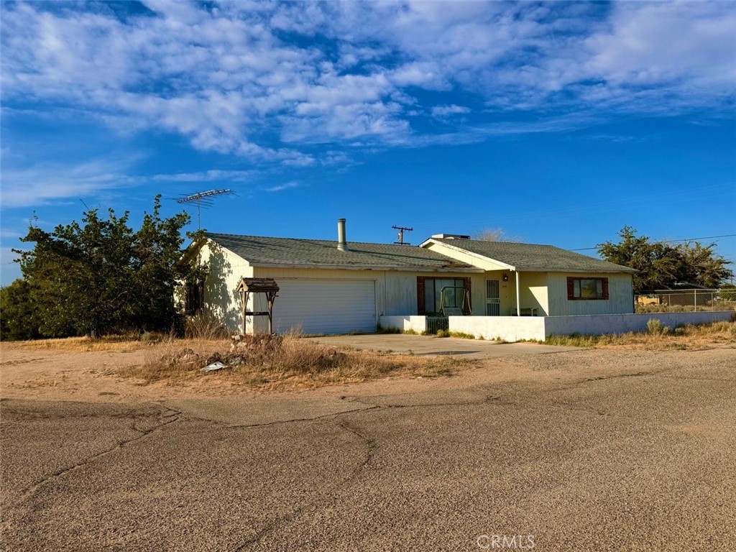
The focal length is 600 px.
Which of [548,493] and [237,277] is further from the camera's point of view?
[237,277]

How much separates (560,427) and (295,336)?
353 inches

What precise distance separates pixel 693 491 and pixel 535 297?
2278cm

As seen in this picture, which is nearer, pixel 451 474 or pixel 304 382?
pixel 451 474

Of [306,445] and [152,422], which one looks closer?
[306,445]

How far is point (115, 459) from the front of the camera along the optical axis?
552 centimetres

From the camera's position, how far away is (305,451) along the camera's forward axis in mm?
5766

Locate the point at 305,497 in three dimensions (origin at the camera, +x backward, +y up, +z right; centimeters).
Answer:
(-447, -165, -47)

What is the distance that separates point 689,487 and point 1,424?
7.28 metres

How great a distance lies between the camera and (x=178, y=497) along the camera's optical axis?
450cm

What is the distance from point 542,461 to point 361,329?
1761cm

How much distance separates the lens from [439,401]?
8.38m

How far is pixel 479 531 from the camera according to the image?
12.6 feet

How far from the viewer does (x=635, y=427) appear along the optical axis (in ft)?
21.9

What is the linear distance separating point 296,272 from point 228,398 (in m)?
12.6

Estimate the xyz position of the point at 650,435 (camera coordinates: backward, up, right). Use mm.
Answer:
(-6266, -1678, 2968)

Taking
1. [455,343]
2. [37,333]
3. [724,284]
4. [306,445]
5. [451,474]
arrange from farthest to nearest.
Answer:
1. [724,284]
2. [37,333]
3. [455,343]
4. [306,445]
5. [451,474]

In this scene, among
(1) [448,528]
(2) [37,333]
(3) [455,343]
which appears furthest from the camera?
(2) [37,333]

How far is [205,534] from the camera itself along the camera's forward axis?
3.81 metres

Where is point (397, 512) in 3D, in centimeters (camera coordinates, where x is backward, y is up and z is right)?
(-415, -164, 20)

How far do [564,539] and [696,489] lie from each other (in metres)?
1.55

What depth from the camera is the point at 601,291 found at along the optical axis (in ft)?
93.1

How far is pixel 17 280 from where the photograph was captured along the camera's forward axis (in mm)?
25750
